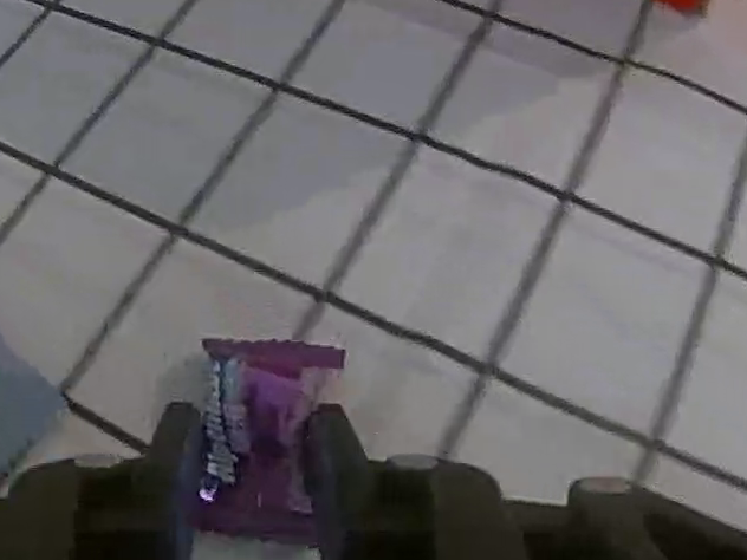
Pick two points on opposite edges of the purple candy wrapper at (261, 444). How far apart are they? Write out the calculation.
Actual size: about 3.4 cm
Opposite edges: (250, 536), (275, 341)
Apparent size = sqrt((275 - 250)^2 + (536 - 341)^2) = 197 px
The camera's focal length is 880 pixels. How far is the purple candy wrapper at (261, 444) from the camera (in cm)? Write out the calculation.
Depth = focal length * actual size / apparent size = 880 * 3.4 / 197 = 15.2 cm
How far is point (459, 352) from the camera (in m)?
0.176
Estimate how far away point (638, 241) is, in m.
0.183
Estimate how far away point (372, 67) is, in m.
0.218
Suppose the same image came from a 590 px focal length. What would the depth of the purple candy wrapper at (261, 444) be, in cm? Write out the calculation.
Depth = focal length * actual size / apparent size = 590 * 3.4 / 197 = 10.2 cm
